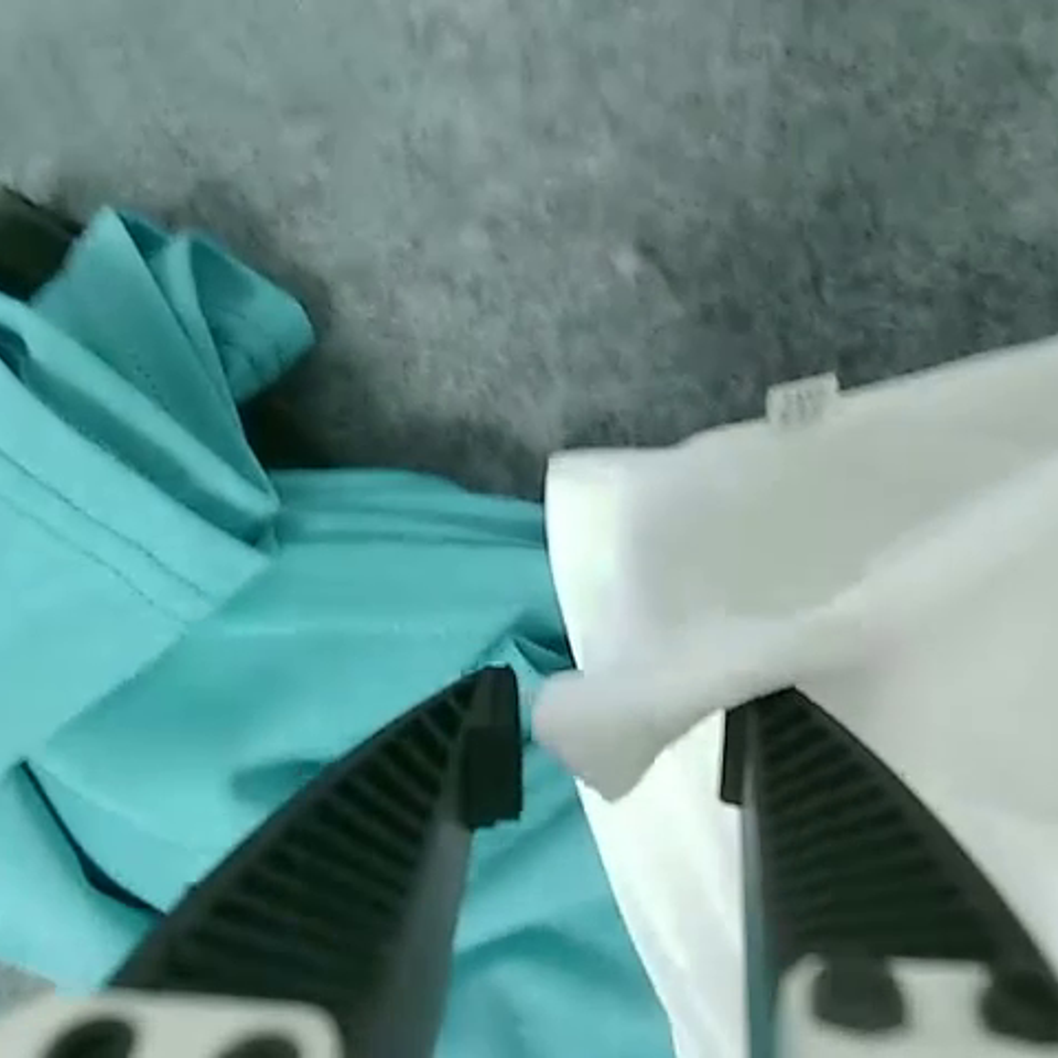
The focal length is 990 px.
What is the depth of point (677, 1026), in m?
0.191
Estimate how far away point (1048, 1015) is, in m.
0.073
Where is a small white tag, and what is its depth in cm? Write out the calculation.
Location: (801, 402)
Edge pixels: (768, 410), (839, 394)
Size in the image = sqrt((839 - 768)^2 + (410 - 394)^2) = 73 px
Physical size: about 1.5 cm
Distance = focal length * physical size / size in the image = 990 * 1.5 / 73 = 20.3 cm
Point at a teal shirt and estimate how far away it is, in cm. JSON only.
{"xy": [150, 627], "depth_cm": 18.3}
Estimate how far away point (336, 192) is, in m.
0.238
